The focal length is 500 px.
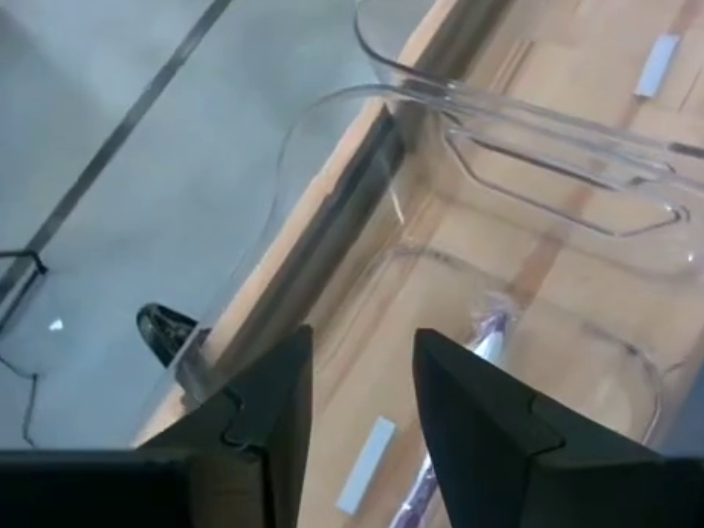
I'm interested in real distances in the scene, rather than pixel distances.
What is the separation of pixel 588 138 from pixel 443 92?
0.276 feet

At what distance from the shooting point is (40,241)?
5.489 feet

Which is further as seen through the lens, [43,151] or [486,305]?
[43,151]

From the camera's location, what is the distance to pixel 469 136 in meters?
0.284

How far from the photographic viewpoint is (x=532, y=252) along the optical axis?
0.820 ft

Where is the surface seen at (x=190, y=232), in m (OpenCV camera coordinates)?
(-0.504, -0.097, 1.511)

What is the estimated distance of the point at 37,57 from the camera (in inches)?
83.84

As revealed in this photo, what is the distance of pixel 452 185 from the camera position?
0.275m

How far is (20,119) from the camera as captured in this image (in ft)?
6.515

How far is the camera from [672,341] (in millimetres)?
217

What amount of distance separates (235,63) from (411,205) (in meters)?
1.692

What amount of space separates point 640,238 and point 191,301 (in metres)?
1.322

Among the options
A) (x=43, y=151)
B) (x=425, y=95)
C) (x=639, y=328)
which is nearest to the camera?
(x=639, y=328)

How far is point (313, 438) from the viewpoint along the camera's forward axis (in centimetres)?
23.9

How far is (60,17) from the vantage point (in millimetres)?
2195

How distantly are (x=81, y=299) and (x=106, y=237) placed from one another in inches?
8.75

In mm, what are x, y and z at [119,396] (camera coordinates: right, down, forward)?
(-655, 372, 1349)

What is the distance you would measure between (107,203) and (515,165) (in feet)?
5.514

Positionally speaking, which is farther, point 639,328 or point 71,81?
point 71,81

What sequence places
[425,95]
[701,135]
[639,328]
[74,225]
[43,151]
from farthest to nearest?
[43,151]
[74,225]
[425,95]
[701,135]
[639,328]

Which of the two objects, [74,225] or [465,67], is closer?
[465,67]

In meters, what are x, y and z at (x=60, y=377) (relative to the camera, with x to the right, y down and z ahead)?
(-0.878, 0.342, 1.428)
